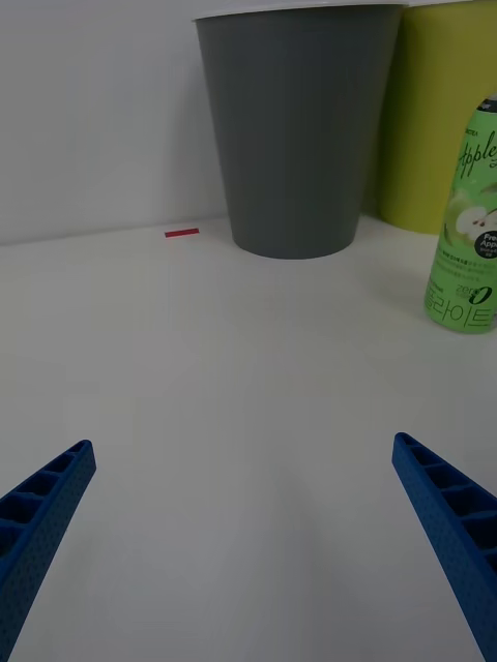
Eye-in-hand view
Compare the bottle located at <468, 243> with the gray bin located at <297, 124>: which one is closer to the camera?

bottle

The spot at pixel <112, 424> vs the spot at pixel <101, 561>, which is nearer the lens?

spot at pixel <101, 561>

Compute the norm of the vector from the gray bin located at <297, 124> to the spot at pixel <112, 424>. Give it in inches. Roughly is fine. Leave out the unit.

12

I need the actual distance from the spot at pixel <419, 552> to the bottle located at <468, 243>, not the on-screen one. Give it in inches. Roughly is fine. Leave out the unit.

8

